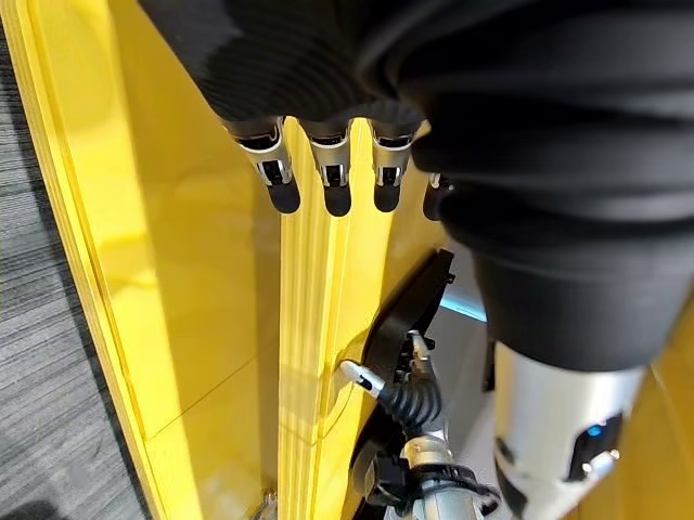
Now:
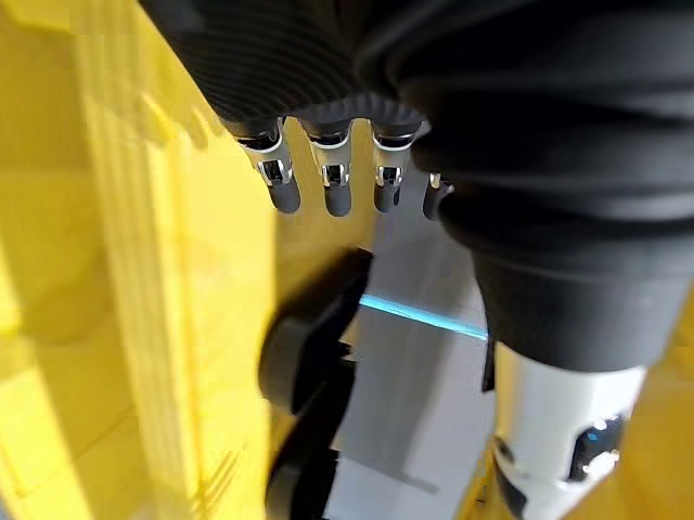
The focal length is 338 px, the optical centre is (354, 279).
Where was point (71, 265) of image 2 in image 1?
[196, 253]
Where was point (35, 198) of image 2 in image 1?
[176, 196]
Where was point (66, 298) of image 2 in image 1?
[190, 280]
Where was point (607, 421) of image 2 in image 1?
on the gripper
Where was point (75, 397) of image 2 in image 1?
[188, 364]
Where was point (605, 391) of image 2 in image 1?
on the gripper
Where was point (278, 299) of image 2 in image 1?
[383, 297]
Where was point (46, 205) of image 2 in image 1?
[183, 201]
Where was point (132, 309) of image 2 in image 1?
[293, 300]
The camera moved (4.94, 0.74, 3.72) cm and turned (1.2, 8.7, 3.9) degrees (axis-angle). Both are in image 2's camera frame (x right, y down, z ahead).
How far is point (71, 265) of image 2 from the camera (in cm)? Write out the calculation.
In image 1: (196, 253)
Lens distortion: small
Without the rotation = (196, 253) rotated by (-1.2, -8.7, -3.9) degrees = (127, 272)
Parallax in x = 127 − 71 = 56 px
Pixels from centre = 127 − 354 = -227 px
Depth = (focal length × move right − pixels from centre × move ahead) / parallax = (338 × 4.94 − (-227) × 3.72) / 56 = (1669.72 − (-844.44)) / 56 = 2514.16 / 56 = 44.9 cm
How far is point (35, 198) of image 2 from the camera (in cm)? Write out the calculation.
In image 1: (176, 196)
Lens distortion: small
Without the rotation = (176, 196) rotated by (-1.2, -8.7, -3.9) degrees = (100, 211)
Parallax in x = 100 − 35 = 65 px
Pixels from centre = 100 − 354 = -254 px
Depth = (focal length × move right − pixels from centre × move ahead) / parallax = (338 × 4.94 − (-254) × 3.72) / 65 = (1669.72 − (-944.88)) / 65 = 2614.6 / 65 = 40.2 cm
